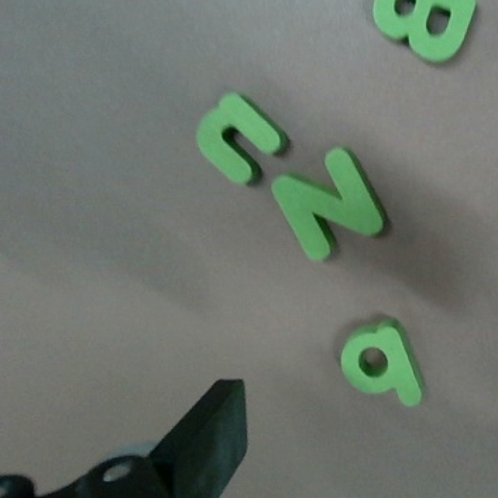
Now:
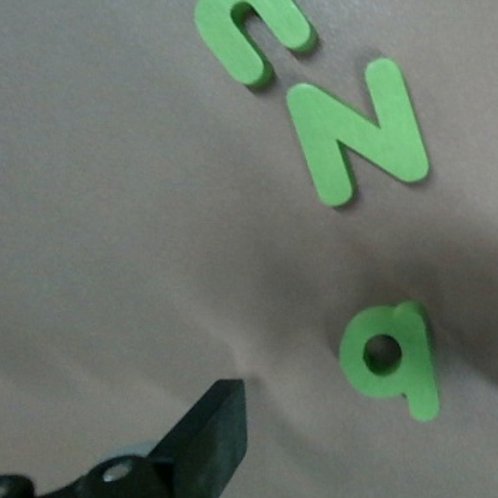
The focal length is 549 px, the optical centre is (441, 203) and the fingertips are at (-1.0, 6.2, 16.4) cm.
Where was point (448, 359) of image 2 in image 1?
[423, 357]
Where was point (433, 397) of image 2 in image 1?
[416, 387]
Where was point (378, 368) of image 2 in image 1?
[372, 372]
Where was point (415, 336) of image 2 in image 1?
[395, 344]
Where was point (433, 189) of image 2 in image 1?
[392, 237]
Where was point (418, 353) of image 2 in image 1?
[399, 356]
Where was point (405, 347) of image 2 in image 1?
[389, 354]
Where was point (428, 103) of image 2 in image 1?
[376, 175]
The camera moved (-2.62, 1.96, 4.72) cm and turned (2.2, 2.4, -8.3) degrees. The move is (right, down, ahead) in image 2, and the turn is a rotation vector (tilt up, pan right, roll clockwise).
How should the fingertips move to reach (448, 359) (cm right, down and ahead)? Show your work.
Same point in image 1: (423, 357)
Lens distortion: small
Corrected for the turn = (423, 357) rotated by (-2.2, -2.4, 8.3) degrees = (376, 374)
Parallax in x = 376 - 448 = -72 px
Pixels from centre = 376 - 441 = -65 px
Depth = (focal length × move right - pixels from centre × move ahead) / parallax = (549 × (-2.62) - (-65) × 4.72) / (-72) = (-1438.38 - (-306.8)) / (-72) = -1131.58 / (-72) = 15.7 cm
Right of the camera = (x - centre x) × depth / focal length = (448 - 441) × 15.7 / 549 = 0.2 cm
Down from the camera = (y - centre y) × depth / focal length = (359 - 203) × 15.7 / 549 = 4.5 cm
Offset = (right, down, depth) - fingertips = (0.2, 4.5, 15.7) - (-1.0, 6.2, 16.4) = (1.2, -1.7, -0.7) cm
Would closing now pinch that exact spot? maybe
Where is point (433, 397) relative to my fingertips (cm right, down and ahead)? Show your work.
Same point in image 1: (416, 387)
Lens distortion: small
Corrected for the turn = (416, 387) rotated by (-2.2, -2.4, 8.3) degrees = (364, 404)
Parallax in x = 364 - 433 = -69 px
Pixels from centre = 364 - 441 = -77 px
Depth = (focal length × move right - pixels from centre × move ahead) / parallax = (549 × (-2.62) - (-77) × 4.72) / (-69) = (-1438.38 - (-363.44)) / (-69) = -1074.94 / (-69) = 15.6 cm
Right of the camera = (x - centre x) × depth / focal length = (433 - 441) × 15.6 / 549 = -0.2 cm
Down from the camera = (y - centre y) × depth / focal length = (397 - 203) × 15.6 / 549 = 5.5 cm
Offset = (right, down, depth) - fingertips = (-0.2, 5.5, 15.6) - (-1.0, 6.2, 16.4) = (0.8, -0.7, -0.8) cm
Would closing now pinch that exact spot? yes
